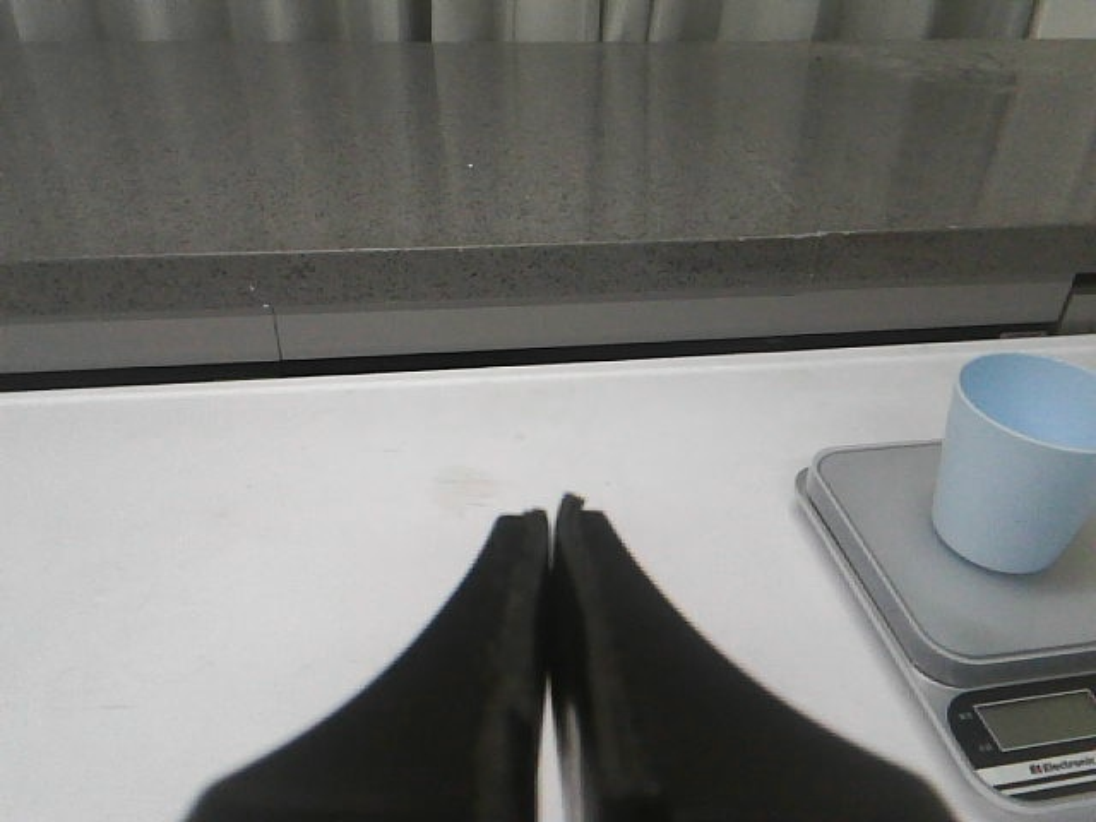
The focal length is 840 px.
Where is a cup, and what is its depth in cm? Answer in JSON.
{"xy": [1014, 497], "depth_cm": 36.1}
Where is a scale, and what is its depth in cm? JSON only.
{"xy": [995, 649], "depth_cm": 35.7}
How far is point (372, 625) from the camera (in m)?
0.409
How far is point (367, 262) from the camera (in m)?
0.546
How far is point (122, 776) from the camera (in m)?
0.342
